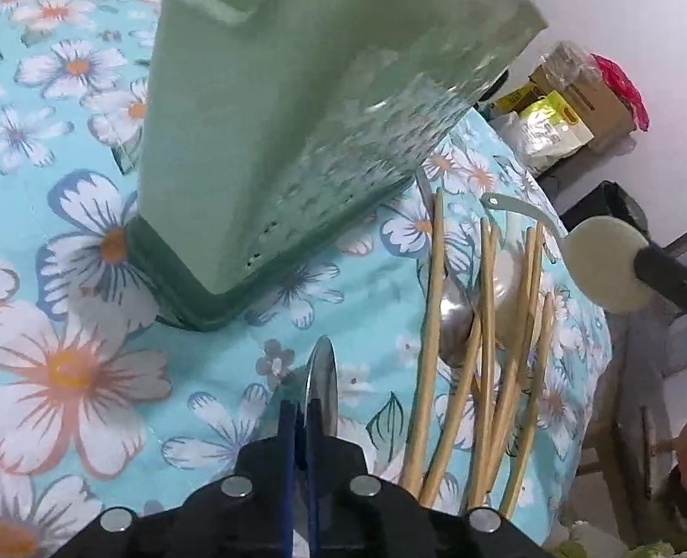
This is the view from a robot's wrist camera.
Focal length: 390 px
Tell me the distance from the viewpoint to the metal spoon near column 325, row 374. Reply in plain English.

The range from the camera to the metal spoon near column 325, row 374 is 0.129 m.

Seen from the camera, which is farther off, the tall green utensil holder near column 236, row 171 or the white ceramic spoon near column 605, row 264? Reply in plain English.

Between the tall green utensil holder near column 236, row 171 and the white ceramic spoon near column 605, row 264, the more distant from the lens is the white ceramic spoon.

How far would I have to move to get from the metal spoon near column 325, row 374 to the tall green utensil holder near column 236, row 171 in a straight line? Reply in plain English.

Measured in 3D, the distance from the metal spoon near column 325, row 374 to the tall green utensil holder near column 236, row 171 is 0.076 m.

Going by depth from the camera, is pixel column 538, row 417 the nearer one relative to pixel column 361, row 74?

no

Is it the case that pixel column 141, row 45 is closer to the camera than pixel column 610, row 142?

yes

